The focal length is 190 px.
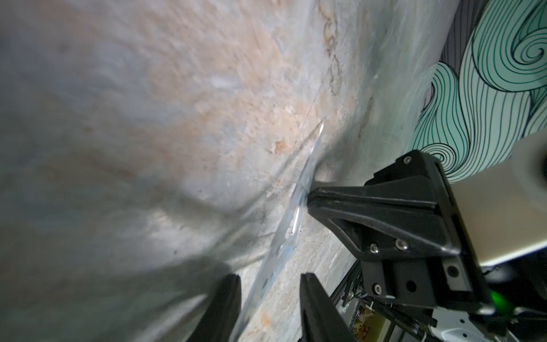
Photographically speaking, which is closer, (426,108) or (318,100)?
(318,100)

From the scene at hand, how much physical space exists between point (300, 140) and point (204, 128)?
6.0cm

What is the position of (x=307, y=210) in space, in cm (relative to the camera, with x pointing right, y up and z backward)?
(2.9, -2.6, -14.4)

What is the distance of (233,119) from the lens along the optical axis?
7.0 centimetres

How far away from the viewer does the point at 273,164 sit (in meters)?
0.096

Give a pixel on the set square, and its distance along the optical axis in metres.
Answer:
(296, 213), 0.131 metres

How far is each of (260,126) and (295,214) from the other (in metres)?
0.069

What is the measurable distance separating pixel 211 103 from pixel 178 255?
2.01 inches

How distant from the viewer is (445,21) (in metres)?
0.408

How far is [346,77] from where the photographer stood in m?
0.131

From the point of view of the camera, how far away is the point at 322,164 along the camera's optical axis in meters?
0.141

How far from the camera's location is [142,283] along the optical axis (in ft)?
0.204

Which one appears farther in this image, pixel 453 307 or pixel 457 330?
pixel 457 330

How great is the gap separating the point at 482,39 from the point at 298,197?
790mm

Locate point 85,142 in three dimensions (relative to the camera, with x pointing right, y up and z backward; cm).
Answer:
(-4.1, 0.7, -4.2)

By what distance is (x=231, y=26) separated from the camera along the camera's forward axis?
0.197 feet

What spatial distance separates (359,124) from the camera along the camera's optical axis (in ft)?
0.584

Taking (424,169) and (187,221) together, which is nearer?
(187,221)
